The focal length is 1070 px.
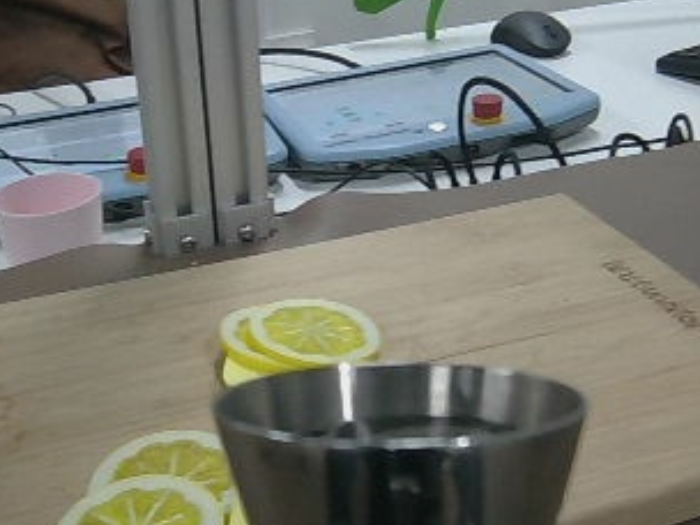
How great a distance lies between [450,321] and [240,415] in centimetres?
35.2

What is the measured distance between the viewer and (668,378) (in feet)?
1.43

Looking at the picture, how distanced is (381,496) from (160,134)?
0.46m

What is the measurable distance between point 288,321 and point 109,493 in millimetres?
123

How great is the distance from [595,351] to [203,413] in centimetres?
16.6

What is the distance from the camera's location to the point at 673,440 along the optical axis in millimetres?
399

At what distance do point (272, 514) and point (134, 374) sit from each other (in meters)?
0.34

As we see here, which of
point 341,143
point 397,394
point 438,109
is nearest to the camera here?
point 397,394

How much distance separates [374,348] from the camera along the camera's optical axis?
1.475ft

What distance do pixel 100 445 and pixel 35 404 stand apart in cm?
4.4

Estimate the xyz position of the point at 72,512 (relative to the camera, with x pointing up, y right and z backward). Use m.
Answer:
(-0.084, -0.094, -0.361)

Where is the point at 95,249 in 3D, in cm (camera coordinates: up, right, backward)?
(0.7, -13.9, -58.1)

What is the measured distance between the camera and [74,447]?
405mm

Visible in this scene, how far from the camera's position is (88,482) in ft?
1.27

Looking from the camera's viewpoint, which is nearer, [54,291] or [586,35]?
[54,291]

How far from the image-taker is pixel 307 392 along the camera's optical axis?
14.5 cm

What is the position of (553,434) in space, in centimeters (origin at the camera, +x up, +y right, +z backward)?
(-1.9, 2.2, -11.7)

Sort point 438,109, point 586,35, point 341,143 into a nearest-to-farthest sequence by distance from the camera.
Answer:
point 341,143 < point 438,109 < point 586,35

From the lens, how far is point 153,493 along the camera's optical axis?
36.6cm

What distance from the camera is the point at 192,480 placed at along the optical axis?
379 millimetres

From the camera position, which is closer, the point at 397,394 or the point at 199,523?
the point at 397,394

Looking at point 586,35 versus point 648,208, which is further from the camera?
point 586,35

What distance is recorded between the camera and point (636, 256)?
1.744 ft
